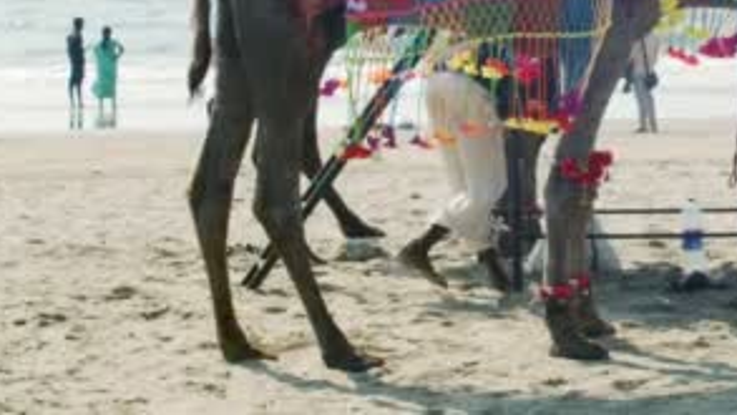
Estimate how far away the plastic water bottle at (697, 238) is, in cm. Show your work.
Endpoints: (689, 199), (696, 287)
Real span ~ 40.0 cm
Apparent span = sqrt((696 - 689)**2 + (287 - 199)**2) = 88 px
Focal length ~ 1820 px
Distance = focal length * real span / apparent span = 1820 * 40.0 / 88 = 827.3 cm
